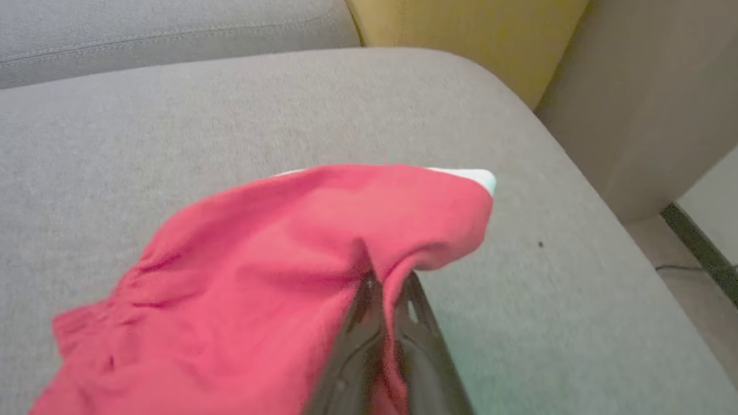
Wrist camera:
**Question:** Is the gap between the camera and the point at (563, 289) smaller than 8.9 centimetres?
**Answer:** no

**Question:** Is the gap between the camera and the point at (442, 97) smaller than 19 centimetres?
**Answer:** no

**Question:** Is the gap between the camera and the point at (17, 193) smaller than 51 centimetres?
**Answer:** yes

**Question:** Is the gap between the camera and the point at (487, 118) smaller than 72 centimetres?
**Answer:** yes

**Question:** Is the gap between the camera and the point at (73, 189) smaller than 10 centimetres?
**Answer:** no

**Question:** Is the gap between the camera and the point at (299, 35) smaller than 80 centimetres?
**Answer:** yes

